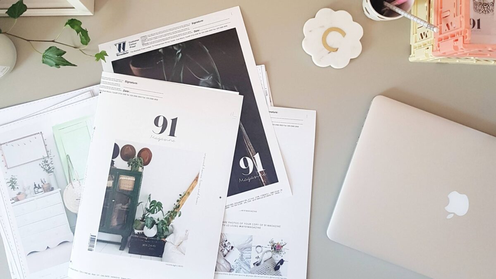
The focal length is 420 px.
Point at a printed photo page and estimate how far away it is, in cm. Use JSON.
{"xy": [213, 69], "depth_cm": 65.8}
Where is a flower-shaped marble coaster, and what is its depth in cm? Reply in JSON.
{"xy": [332, 38], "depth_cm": 65.4}
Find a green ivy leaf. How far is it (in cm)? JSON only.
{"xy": [55, 57], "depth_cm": 60.5}
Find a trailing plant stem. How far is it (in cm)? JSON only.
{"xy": [45, 41], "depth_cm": 65.0}
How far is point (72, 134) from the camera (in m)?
0.657
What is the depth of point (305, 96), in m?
0.664
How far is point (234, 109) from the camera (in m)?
0.656
